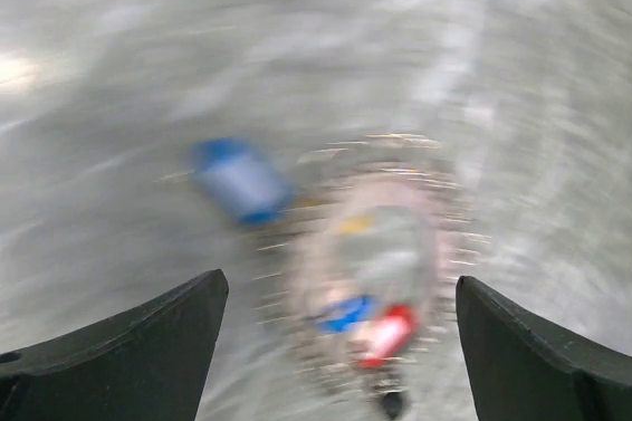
Are the gripper's fingertips right or left of the red tag from this viewpoint? -> Left
What horizontal direction, left or right, takes the red tag to the blue-tagged key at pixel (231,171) in this picture? -> Left
Looking from the blue-tagged key in the image, is the red tag up or down? -> Down
